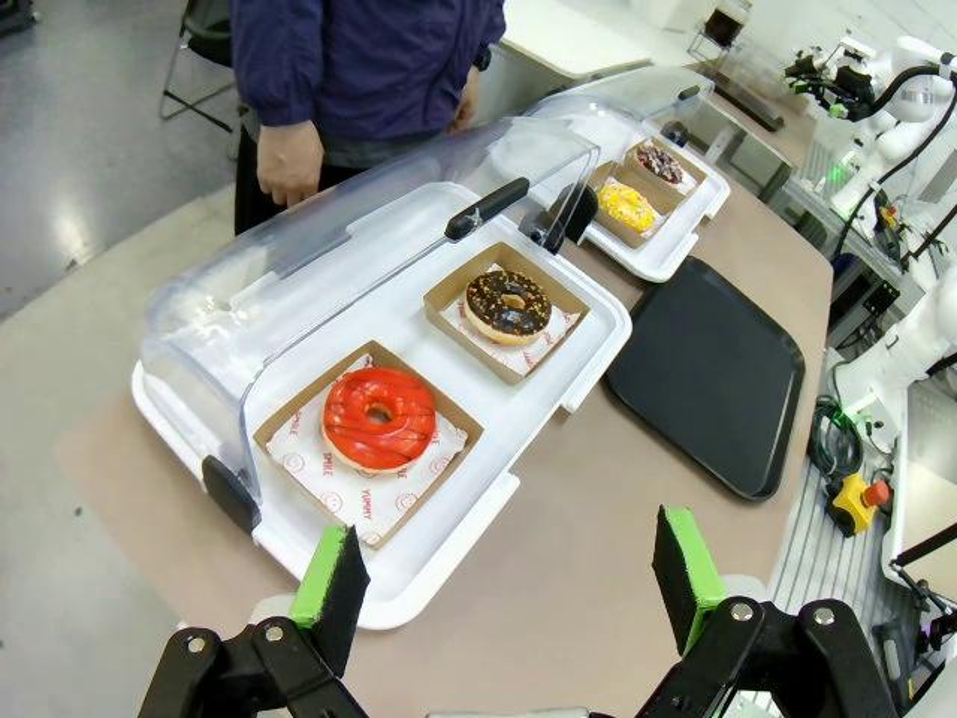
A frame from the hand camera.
**Question:** If someone wrongly assumed the yellow donut at pixel (619, 201) and the red donut at pixel (380, 410) were equally far from the camera, would they underestimate or overestimate how big the yellow donut at pixel (619, 201) is compared with the red donut at pixel (380, 410)?
**Answer:** underestimate

**Question:** To slide the yellow donut at pixel (619, 201) toward the red donut at pixel (380, 410), which way do I push it, right or left, from the camera's view?
**Answer:** left

**Question:** Should I tell a person facing the camera to turn to their right from the yellow donut at pixel (619, 201) to find the red donut at pixel (380, 410)?
**Answer:** yes

